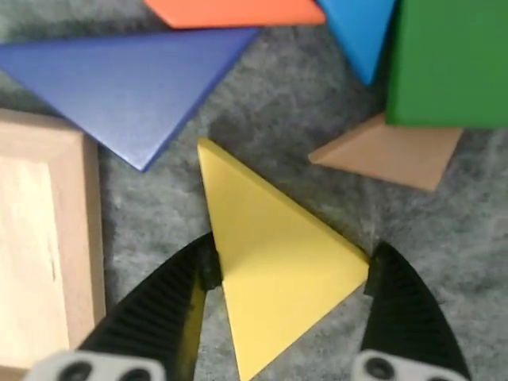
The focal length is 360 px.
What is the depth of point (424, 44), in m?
0.08
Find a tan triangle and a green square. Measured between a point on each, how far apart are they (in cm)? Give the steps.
Tan triangle: pixel (393, 151), depth ≈ 9.3 cm
Green square: pixel (452, 59), depth ≈ 7.7 cm
Gap in the image plane ≈ 1.9 cm
Depth gap = 9.3 - 7.7 = 1.6 cm
Distance = sqrt(gap in the image plane^2 + depth gap^2) = sqrt(1.9^2 + 1.6^2) = 2.5 cm
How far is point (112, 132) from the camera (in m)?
0.09
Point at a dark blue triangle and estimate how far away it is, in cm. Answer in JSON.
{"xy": [128, 80], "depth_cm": 8.8}
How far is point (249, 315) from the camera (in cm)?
12.2
